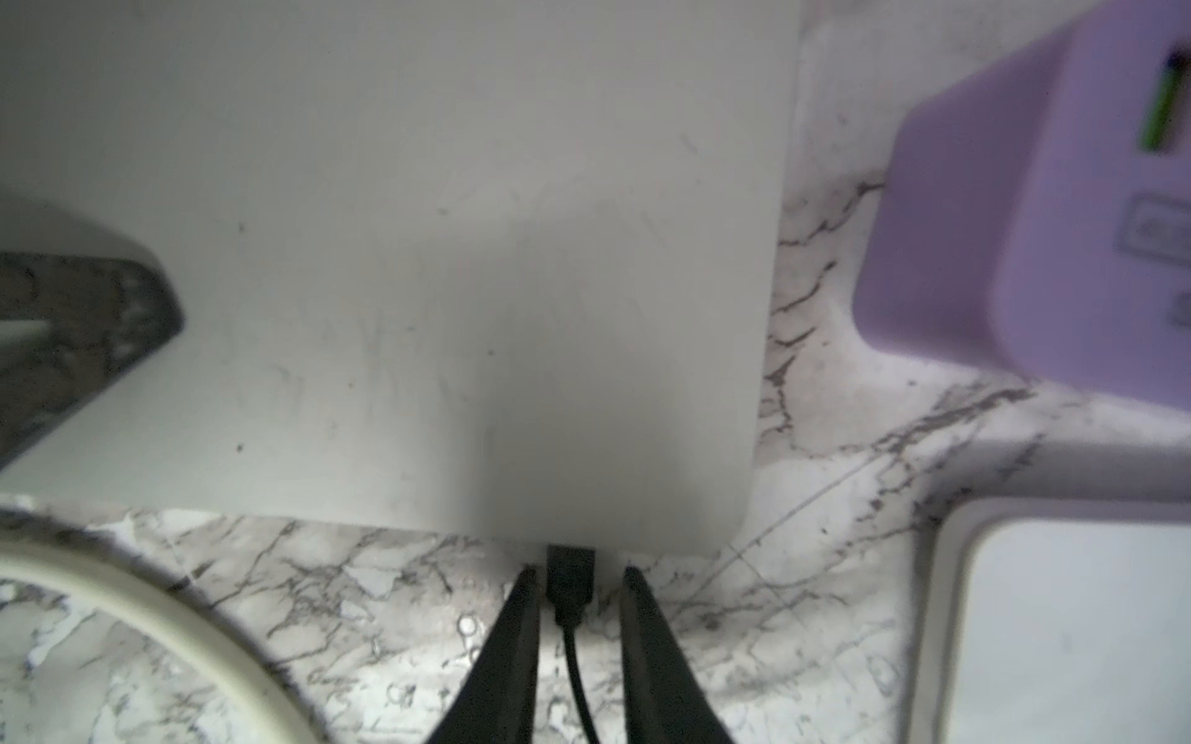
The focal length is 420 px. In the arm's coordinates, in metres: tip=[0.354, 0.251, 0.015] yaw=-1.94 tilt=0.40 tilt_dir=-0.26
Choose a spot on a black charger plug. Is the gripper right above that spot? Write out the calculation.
Black charger plug: pixel (570, 588)
Spot straight below the gripper: (585, 601)
Offset right in the picture ≈ -0.003 m
Offset up in the picture ≈ 0.005 m
Picture right, in the arm's axes = (cos(yaw), sin(yaw)) = (cos(-1.94), sin(-1.94)) = (-0.361, -0.933)
Picture up, in the arm's axes = (-sin(yaw), cos(yaw)) = (0.933, -0.361)
Move = offset right · picture right + offset up · picture up = -0.003 · (-0.361, -0.933) + 0.005 · (0.933, -0.361) = (0.006, 0.001) m
Goal = tip + move = (0.354, 0.251) + (0.006, 0.001) = (0.360, 0.252) m
Length of the move = √(0.006² + 0.001²) = 0.006 m
Lined up (within 0.02 m)? 0.006 < 0.02, so yes
